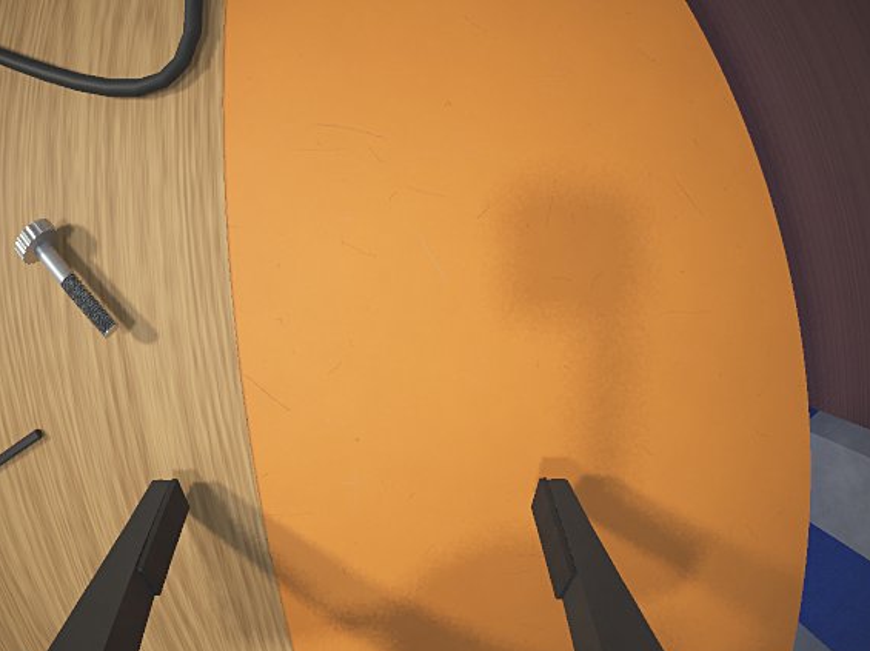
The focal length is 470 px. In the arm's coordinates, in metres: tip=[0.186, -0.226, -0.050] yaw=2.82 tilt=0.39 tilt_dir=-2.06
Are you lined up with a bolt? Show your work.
Bolt: at (42, 250)
Going straight down, the gripper lands at: (354, 484)
Gap right in the picture ≈ -0.093 m
Gap up in the picture ≈ 0.077 m
Picture right, in the arm's axes = (cos(yaw), sin(yaw)) = (cos(2.82), sin(2.82)) = (-0.949, 0.316)
Picture up, in the arm's axes = (-sin(yaw), cos(yaw)) = (-0.316, -0.949)
Move = gap right · picture right + gap up · picture up = -0.093 · (-0.949, 0.316) + 0.077 · (-0.316, -0.949) = (0.064, -0.102) m
Target = tip + move = (0.186, -0.226) + (0.064, -0.102) = (0.250, -0.328) m
Length of the move = √(0.064² + (-0.102)²) = 0.120 m
Lined up (within 0.02 m)? 0.120 ≥ 0.02, so no
